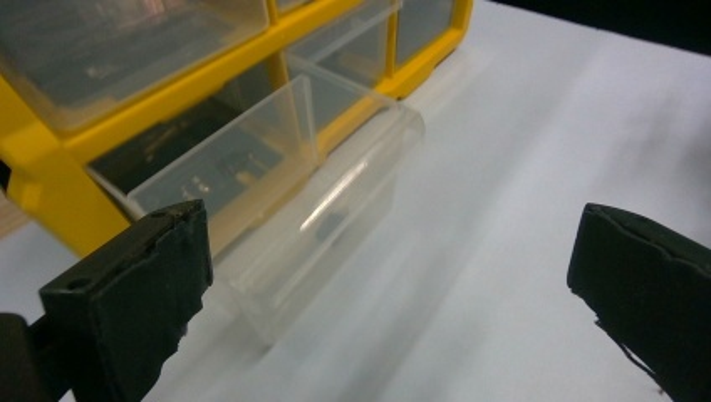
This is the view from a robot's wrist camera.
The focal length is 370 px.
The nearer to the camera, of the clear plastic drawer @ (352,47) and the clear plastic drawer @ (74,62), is the clear plastic drawer @ (74,62).
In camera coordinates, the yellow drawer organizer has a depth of 14.7 centimeters.
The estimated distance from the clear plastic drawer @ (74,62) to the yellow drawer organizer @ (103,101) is 1.7 centimeters.
